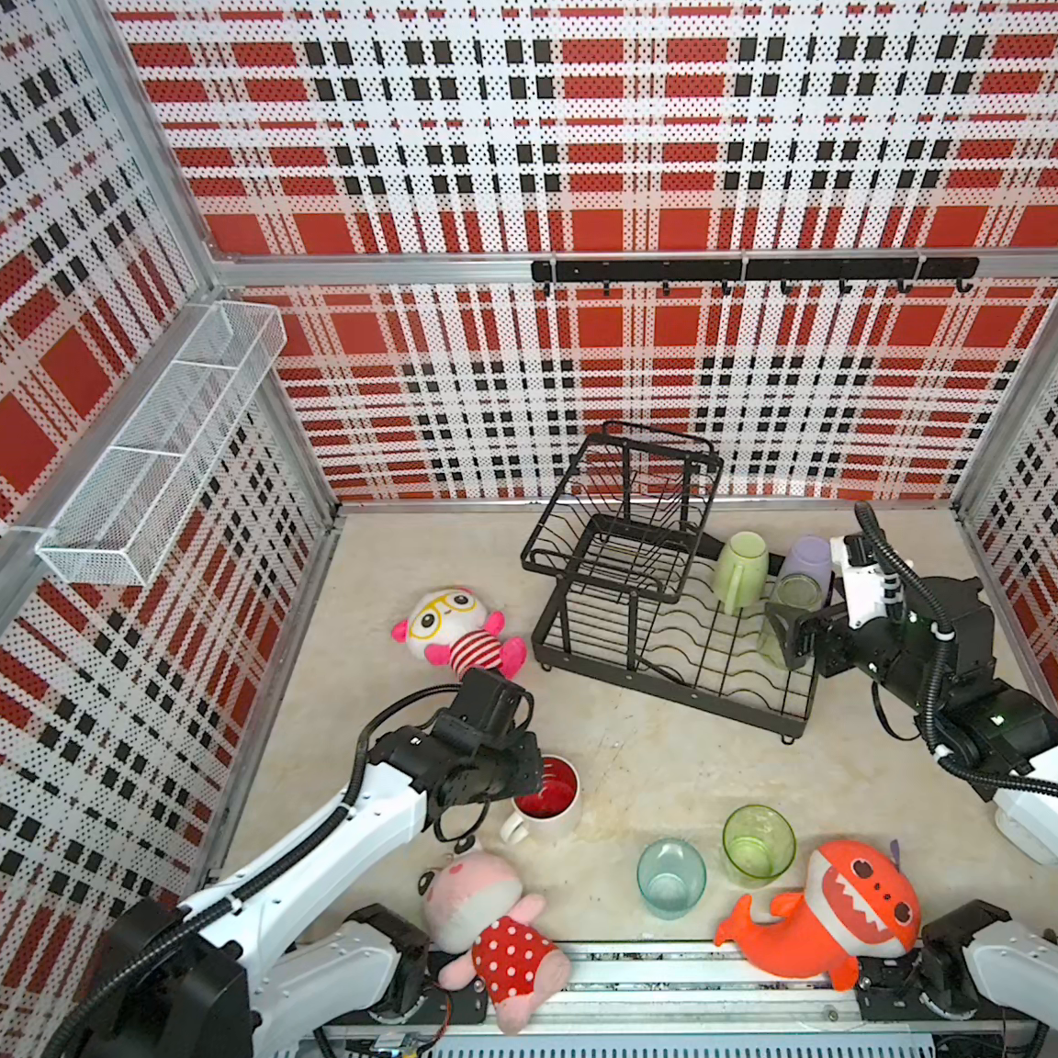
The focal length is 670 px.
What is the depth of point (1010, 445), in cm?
111.8
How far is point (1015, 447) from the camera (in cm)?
112.0
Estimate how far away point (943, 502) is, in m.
1.25
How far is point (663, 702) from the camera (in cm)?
97.2
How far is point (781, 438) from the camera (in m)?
1.20
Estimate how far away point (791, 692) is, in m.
0.97
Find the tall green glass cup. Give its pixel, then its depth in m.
(787, 588), 0.916 m
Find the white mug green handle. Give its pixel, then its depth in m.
(740, 573), 0.991 m
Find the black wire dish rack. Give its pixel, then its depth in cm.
(635, 599), 81.3 cm
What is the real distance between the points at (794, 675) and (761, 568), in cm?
16.5
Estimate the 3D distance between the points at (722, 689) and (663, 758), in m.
0.13
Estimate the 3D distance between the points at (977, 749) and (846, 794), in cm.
39.5
